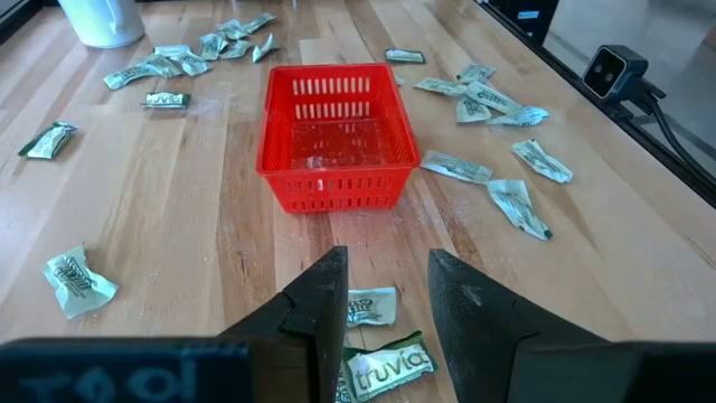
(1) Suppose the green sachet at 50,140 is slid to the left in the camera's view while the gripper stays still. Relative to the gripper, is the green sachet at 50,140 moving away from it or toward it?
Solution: away from it
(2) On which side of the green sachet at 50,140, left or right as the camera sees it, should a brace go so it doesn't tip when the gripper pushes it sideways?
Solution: left
